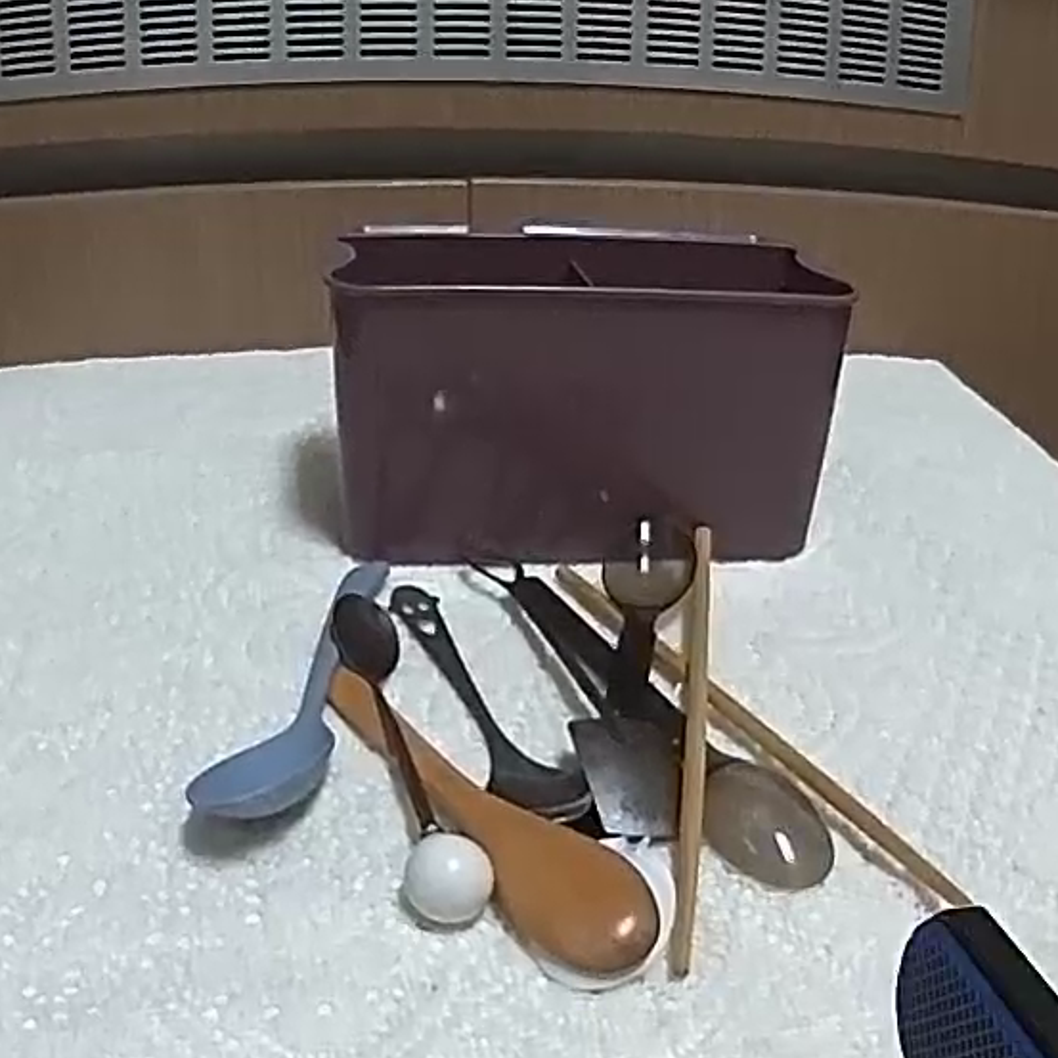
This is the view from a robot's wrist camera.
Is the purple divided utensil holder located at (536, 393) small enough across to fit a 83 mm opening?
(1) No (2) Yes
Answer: (1)
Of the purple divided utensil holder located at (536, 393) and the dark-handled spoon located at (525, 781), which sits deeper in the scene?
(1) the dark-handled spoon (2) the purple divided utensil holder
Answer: (2)
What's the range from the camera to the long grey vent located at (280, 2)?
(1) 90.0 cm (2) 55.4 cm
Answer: (2)
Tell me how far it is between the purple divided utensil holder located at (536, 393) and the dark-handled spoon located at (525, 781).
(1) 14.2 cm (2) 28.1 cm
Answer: (1)
